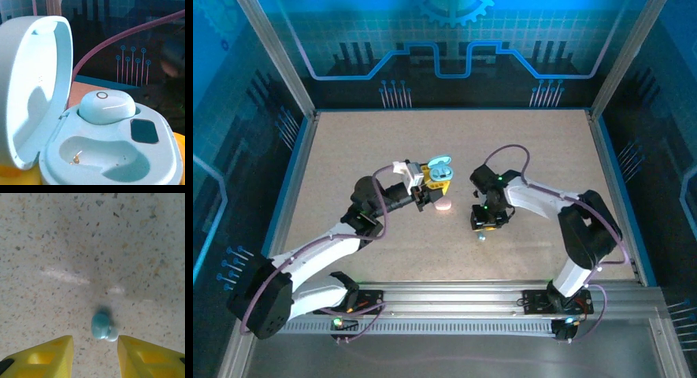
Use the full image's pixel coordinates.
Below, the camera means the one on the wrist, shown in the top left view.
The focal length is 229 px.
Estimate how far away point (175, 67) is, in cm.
20.5
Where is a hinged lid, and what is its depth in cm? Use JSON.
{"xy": [20, 92], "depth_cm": 6.9}
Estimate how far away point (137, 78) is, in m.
0.799
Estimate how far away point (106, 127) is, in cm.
7.4
